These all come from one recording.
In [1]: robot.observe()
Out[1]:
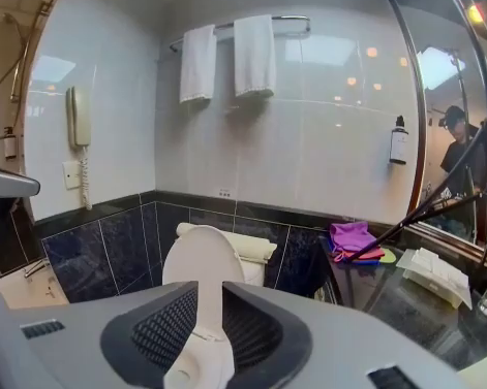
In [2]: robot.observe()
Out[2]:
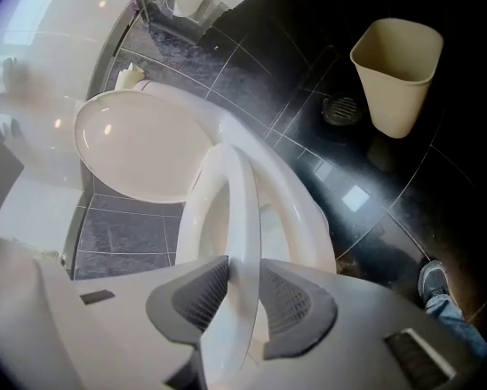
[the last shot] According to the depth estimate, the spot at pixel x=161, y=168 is 15.2 in from the camera.
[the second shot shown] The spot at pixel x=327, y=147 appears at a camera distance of 20.1 in.
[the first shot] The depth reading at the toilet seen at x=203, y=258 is 20.0 in.
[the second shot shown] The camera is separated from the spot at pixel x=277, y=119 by 28.0 in.
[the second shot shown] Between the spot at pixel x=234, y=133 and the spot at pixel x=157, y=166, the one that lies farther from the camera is the spot at pixel x=157, y=166.
